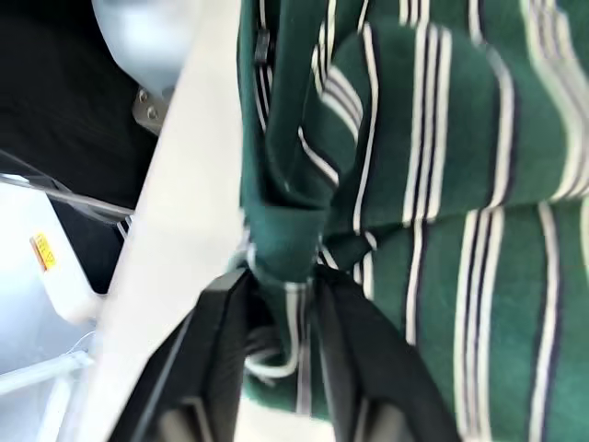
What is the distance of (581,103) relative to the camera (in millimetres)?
102

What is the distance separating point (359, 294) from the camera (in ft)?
0.238

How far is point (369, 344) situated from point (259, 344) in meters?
0.036

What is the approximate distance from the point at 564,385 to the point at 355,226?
99 millimetres

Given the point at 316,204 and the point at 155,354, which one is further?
the point at 316,204

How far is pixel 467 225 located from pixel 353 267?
4.4 cm

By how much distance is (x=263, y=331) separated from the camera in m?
0.084

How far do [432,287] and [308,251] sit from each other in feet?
0.177

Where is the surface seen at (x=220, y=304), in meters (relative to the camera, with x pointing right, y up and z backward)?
(-0.018, -0.016, -0.070)

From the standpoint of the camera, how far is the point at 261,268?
0.080 meters

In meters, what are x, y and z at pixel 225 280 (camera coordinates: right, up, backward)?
(-0.018, -0.011, -0.076)

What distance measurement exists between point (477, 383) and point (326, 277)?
83mm

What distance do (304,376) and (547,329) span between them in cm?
9.1

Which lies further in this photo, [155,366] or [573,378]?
[573,378]

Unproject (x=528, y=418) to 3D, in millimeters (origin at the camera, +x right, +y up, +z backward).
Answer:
(91, -69, -106)

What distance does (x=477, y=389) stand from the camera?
0.355 feet

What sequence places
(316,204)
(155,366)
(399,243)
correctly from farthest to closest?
(399,243), (316,204), (155,366)

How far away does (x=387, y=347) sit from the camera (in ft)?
0.202

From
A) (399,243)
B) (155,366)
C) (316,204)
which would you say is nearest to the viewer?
(155,366)

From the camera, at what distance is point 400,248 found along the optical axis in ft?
0.343

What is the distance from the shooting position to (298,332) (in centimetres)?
8.6

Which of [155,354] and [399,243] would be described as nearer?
[155,354]

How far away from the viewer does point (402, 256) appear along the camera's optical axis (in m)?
0.104
